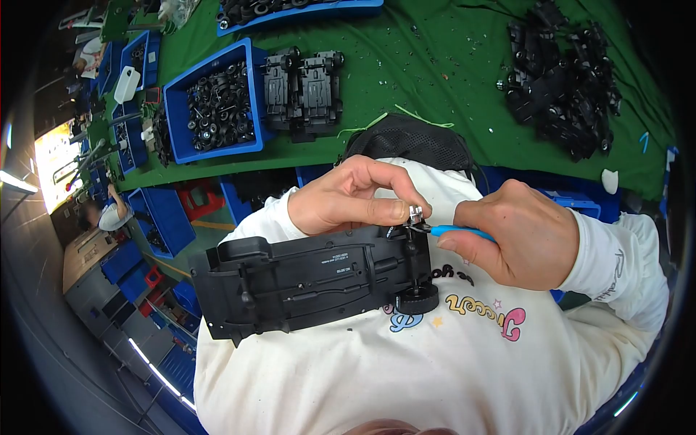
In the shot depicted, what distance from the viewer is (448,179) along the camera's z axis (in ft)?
1.052

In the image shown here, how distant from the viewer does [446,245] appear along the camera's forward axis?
14.4cm

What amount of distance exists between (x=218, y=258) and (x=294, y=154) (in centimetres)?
55.2

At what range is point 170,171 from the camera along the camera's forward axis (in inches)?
35.85

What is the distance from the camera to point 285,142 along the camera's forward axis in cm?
63.8

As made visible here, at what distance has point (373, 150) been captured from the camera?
0.398 meters

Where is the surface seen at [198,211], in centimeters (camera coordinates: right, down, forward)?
(-154.8, -1.7, 202.6)

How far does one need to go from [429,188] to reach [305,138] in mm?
412

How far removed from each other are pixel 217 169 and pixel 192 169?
17.3cm

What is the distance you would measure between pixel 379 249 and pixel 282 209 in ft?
0.325

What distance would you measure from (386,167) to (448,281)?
120mm

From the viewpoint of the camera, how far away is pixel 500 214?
11.8cm

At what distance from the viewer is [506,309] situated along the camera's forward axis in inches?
6.57

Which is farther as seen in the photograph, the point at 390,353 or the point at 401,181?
the point at 401,181

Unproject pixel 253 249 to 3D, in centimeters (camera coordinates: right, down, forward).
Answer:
(-6.8, 2.7, 15.8)

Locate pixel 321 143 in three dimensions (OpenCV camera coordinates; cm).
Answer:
(-6.4, -19.5, 60.8)

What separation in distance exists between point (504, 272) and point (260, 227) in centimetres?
22.6

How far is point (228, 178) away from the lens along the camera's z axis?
1.071m

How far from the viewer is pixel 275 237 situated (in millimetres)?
222
